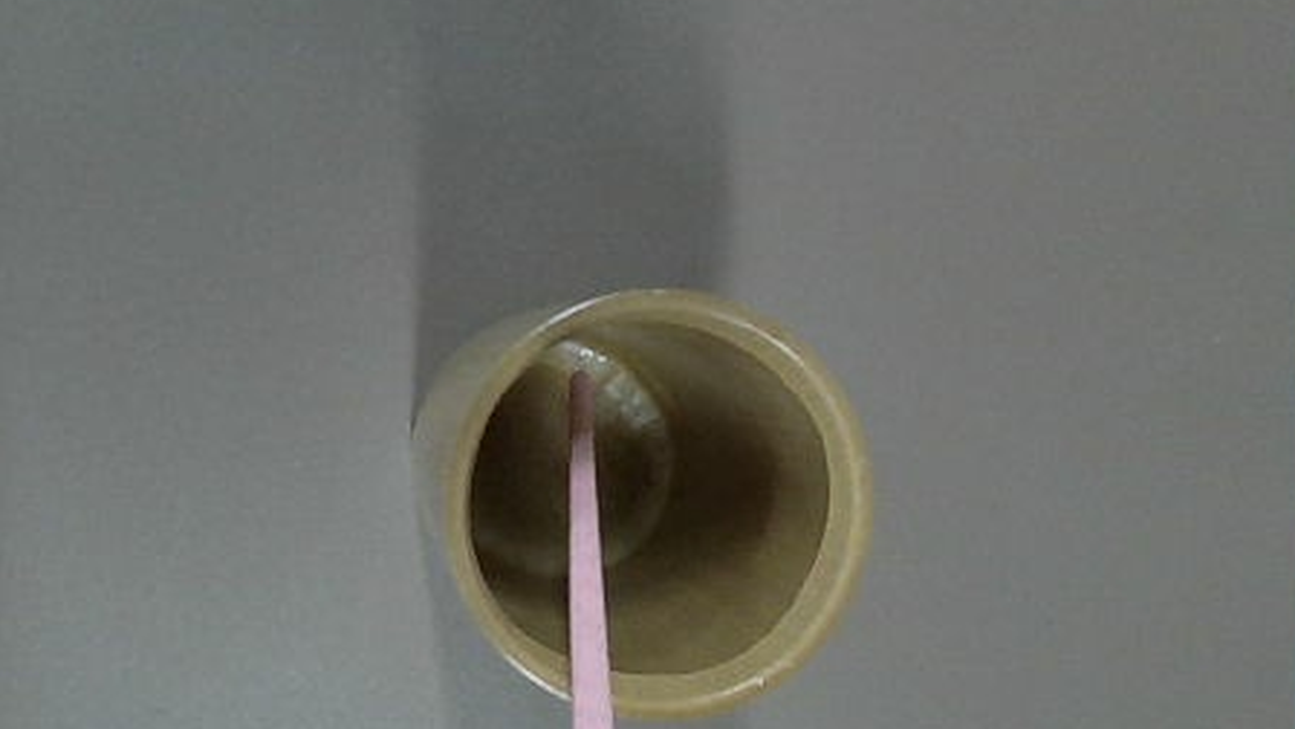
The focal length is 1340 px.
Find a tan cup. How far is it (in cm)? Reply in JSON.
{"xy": [729, 441], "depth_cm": 31.9}
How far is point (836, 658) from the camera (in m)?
0.389
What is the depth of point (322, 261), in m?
0.360
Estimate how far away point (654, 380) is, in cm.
35.1
